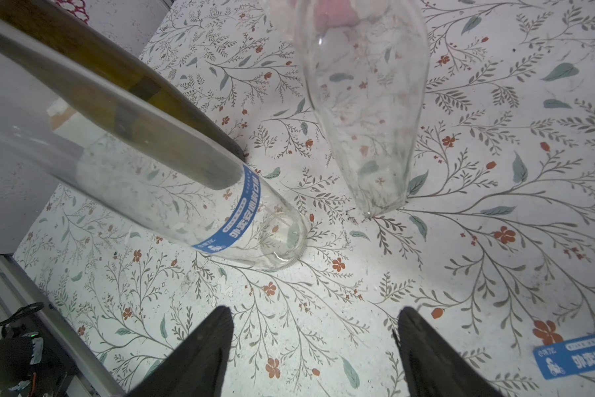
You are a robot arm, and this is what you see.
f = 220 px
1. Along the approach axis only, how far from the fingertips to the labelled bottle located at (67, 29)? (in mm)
142 mm
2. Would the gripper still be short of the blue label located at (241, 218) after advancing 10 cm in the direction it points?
no
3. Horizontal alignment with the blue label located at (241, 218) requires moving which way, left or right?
left
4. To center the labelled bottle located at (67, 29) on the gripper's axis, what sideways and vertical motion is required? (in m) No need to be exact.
0.19 m to the left, then 0.12 m up
